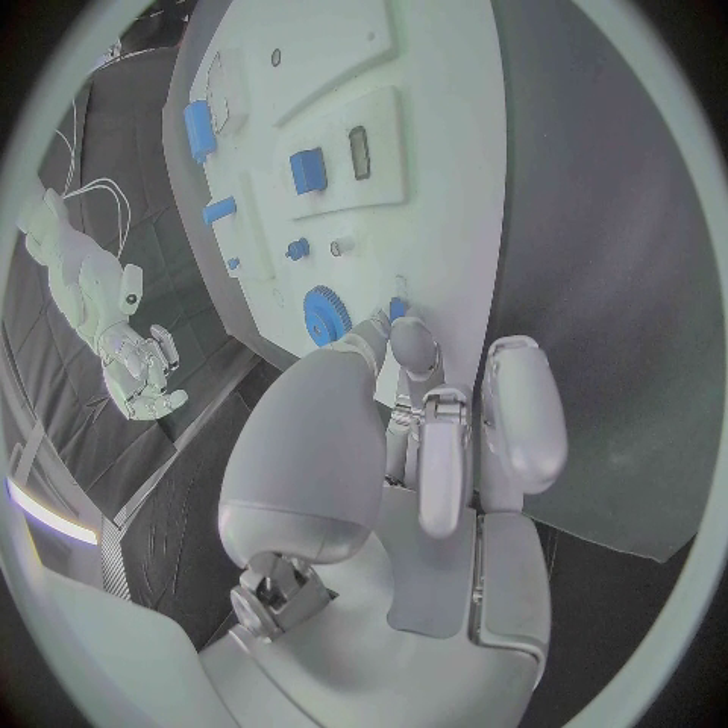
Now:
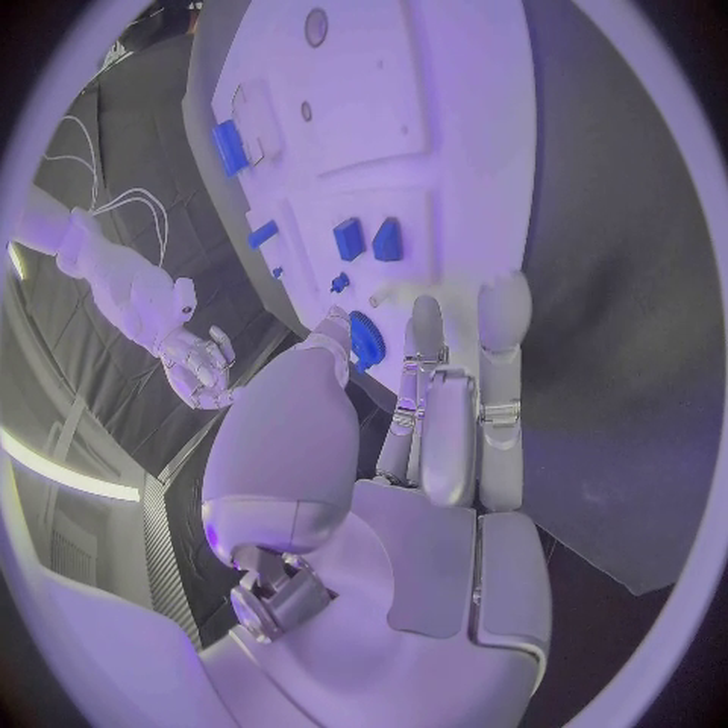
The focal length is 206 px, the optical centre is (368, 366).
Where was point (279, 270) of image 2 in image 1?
[236, 262]
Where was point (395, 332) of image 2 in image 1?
[360, 294]
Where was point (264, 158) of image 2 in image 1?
[229, 124]
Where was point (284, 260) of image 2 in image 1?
[241, 247]
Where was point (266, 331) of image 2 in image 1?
[231, 362]
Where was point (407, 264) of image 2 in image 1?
[374, 184]
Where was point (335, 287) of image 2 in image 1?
[291, 252]
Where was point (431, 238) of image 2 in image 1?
[402, 141]
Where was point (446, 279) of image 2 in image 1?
[422, 191]
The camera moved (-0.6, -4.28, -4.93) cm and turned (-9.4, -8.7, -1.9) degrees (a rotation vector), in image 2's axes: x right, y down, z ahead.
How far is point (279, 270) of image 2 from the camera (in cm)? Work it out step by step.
Same point in image 1: (236, 262)
Lens distortion: too large to triangulate
Depth ~ 29.1 cm
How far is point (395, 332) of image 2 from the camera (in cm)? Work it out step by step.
Same point in image 1: (360, 294)
Lens distortion: too large to triangulate
Depth ~ 19.3 cm
